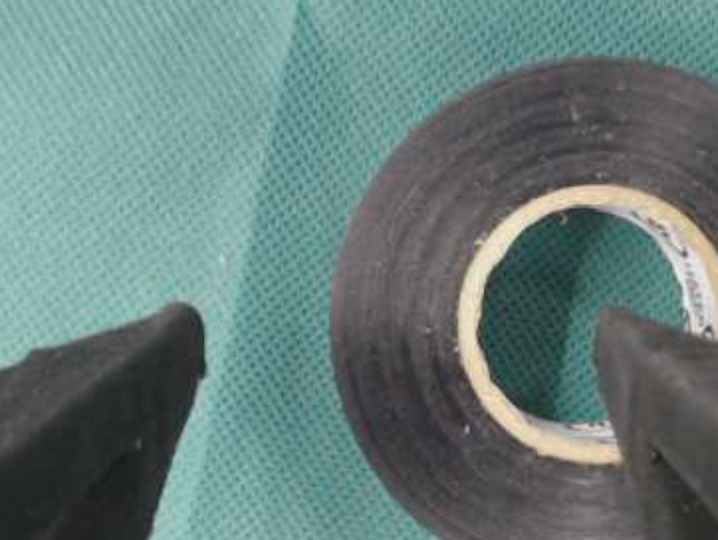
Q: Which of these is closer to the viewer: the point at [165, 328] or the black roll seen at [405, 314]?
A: The point at [165, 328].
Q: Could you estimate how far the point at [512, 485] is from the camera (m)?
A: 0.168 meters.
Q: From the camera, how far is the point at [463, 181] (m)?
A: 0.170 meters.
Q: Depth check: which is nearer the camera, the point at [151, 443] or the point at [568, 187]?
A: The point at [151, 443].
